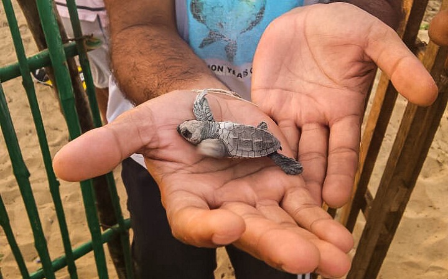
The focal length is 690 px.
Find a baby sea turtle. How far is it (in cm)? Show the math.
Pixel: (233, 138)
Endpoints: (186, 121), (302, 167)
Size in the image = √((302 - 186)² + (167 - 121)²) = 125 px
Real size ≈ 7.8 cm
Depth = focal length · real size / size in the image = 690 · 7.8 / 125 = 43.1 cm
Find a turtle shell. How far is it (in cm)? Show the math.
Pixel: (246, 140)
Endpoints: (218, 132), (279, 148)
Size in the image = √((279 - 218)² + (148 - 132)²) = 63 px
Real size ≈ 4.0 cm
Depth = focal length · real size / size in the image = 690 · 4.0 / 63 = 43.8 cm
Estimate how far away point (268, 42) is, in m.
0.479
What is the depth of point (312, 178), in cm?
42.3
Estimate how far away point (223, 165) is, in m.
0.424
